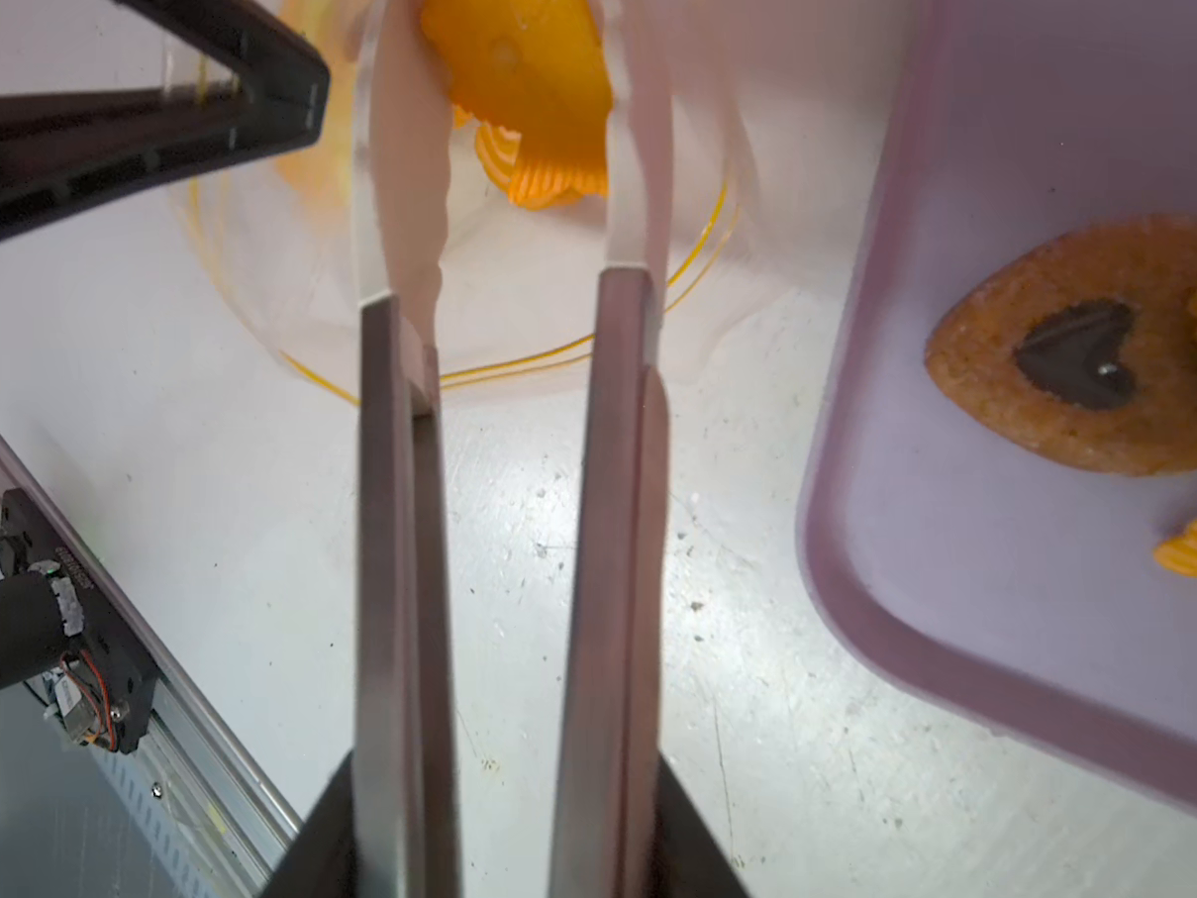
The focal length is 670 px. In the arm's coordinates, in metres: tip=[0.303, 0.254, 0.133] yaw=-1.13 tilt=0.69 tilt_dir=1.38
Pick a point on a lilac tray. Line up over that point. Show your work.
Lilac tray: pixel (1132, 17)
Where the gripper would land: (747, 559)
Error right in the image ≈ 0.077 m
Error up in the image ≈ 0.125 m
Image right, in the arm's axes = (cos(yaw), sin(yaw)) = (cos(-1.13), sin(-1.13)) = (0.427, -0.904)
Image up, in the arm's axes = (-sin(yaw), cos(yaw)) = (0.904, 0.427)
Move = error right × image right + error up × image up = 0.077 × (0.427, -0.904) + 0.125 × (0.904, 0.427) = (0.146, -0.016) m
Target = tip + move = (0.303, 0.254) + (0.146, -0.016) = (0.449, 0.238) m
Length of the move = √(0.146² + (-0.016)²) = 0.147 m
Lined up before moving (within 0.02 m)? 0.147 ≥ 0.02, so no
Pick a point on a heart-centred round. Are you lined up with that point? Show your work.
Heart-centred round: pixel (1080, 355)
Where the gripper would land: (747, 559)
Error right in the image ≈ 0.072 m
Error up in the image ≈ 0.058 m
Image right, in the arm's axes = (cos(yaw), sin(yaw)) = (cos(-1.13), sin(-1.13)) = (0.427, -0.904)
Image up, in the arm's axes = (-sin(yaw), cos(yaw)) = (0.904, 0.427)
Move = error right × image right + error up × image up = 0.072 × (0.427, -0.904) + 0.058 × (0.904, 0.427) = (0.083, -0.040) m
Target = tip + move = (0.303, 0.254) + (0.083, -0.040) = (0.386, 0.214) m
Length of the move = √(0.083² + (-0.040)²) = 0.092 m
Lined up (within 0.02 m)? 0.092 ≥ 0.02, so no
